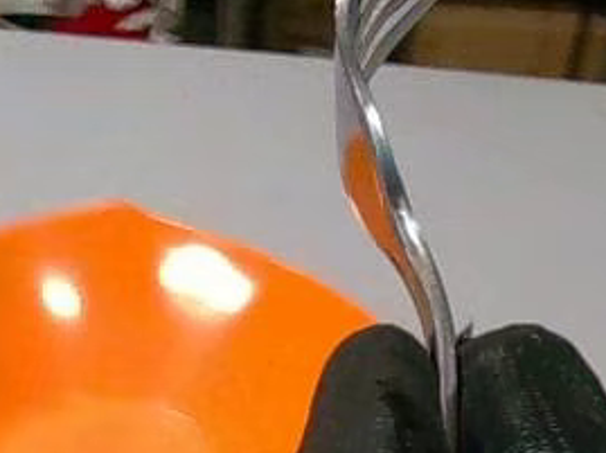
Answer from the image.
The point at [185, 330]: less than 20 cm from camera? no
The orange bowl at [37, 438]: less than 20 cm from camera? no
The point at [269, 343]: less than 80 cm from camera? yes
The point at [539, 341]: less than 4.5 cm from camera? no
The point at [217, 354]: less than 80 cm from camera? yes
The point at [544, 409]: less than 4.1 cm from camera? no
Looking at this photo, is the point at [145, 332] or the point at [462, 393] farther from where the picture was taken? the point at [145, 332]
